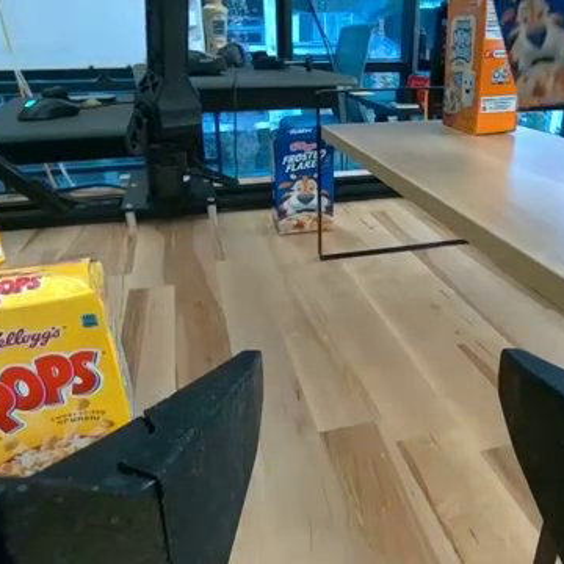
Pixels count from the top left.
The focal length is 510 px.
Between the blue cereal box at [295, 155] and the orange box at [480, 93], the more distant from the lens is the blue cereal box.
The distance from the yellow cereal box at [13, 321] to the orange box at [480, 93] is 15.5 inches.
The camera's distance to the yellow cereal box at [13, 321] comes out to 9.0 inches.
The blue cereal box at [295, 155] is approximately 2.9 inches in width.
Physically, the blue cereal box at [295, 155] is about 4.9 inches in length.
